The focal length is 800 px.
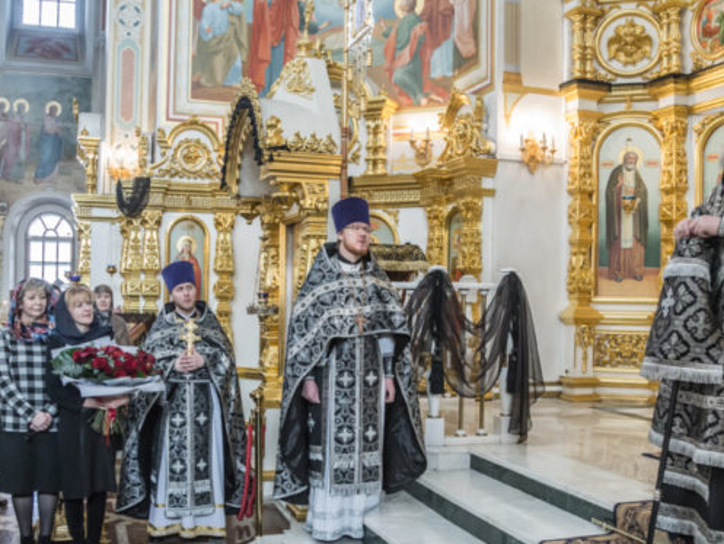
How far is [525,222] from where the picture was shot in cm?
1050

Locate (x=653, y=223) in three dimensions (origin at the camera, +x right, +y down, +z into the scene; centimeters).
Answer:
(361, -59, 1000)

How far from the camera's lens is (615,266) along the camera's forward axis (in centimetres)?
1025

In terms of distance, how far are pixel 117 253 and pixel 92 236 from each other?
0.52m

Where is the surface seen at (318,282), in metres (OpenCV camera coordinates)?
(-0.28, 0.07, 5.06)

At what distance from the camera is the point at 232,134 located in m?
6.99

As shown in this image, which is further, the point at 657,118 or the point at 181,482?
the point at 657,118

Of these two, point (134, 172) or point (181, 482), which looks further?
point (134, 172)

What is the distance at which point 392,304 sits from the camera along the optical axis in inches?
202

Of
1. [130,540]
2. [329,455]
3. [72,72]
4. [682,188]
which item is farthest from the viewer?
[72,72]

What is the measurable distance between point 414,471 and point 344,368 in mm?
870

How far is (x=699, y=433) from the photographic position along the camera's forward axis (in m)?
3.16

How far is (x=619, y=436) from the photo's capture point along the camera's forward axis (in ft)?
22.4

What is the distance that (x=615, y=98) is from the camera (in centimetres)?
1032

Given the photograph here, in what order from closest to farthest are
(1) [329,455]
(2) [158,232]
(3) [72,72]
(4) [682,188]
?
(1) [329,455] → (4) [682,188] → (2) [158,232] → (3) [72,72]

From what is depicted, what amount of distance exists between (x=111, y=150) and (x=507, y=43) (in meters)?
7.81

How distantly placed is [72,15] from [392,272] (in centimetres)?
1669

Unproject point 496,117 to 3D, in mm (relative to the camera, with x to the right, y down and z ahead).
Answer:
(1732, -1995, 10429)

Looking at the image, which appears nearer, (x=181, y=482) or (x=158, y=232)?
(x=181, y=482)

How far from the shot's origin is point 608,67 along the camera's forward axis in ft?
34.1

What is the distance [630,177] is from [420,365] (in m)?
5.33

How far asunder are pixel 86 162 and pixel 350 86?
9572 mm

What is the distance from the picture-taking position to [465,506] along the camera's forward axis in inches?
191
